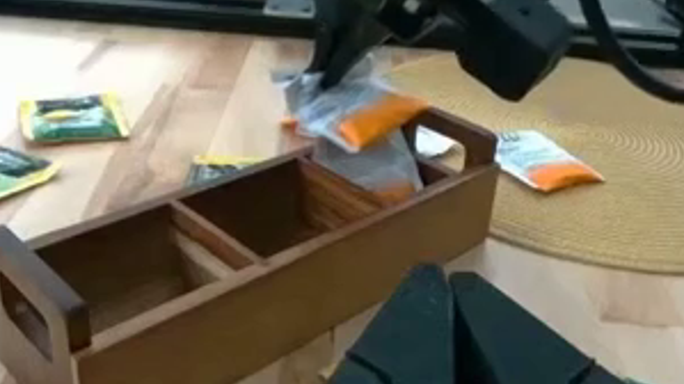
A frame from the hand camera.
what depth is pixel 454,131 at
0.406m.
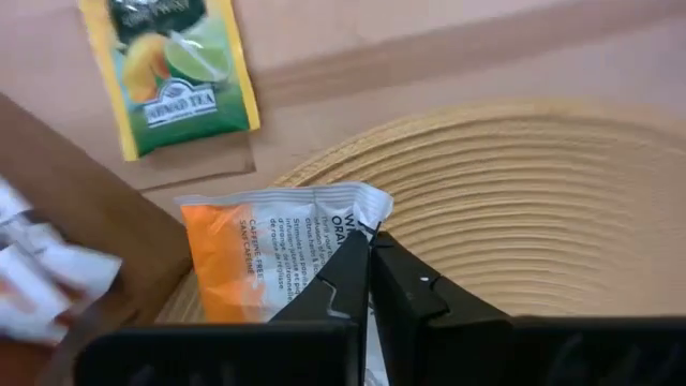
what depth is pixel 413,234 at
0.158m.
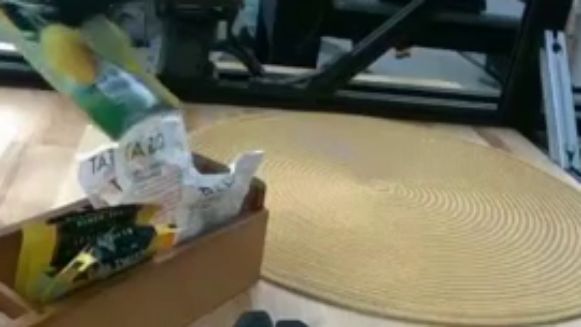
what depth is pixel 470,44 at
0.800m.
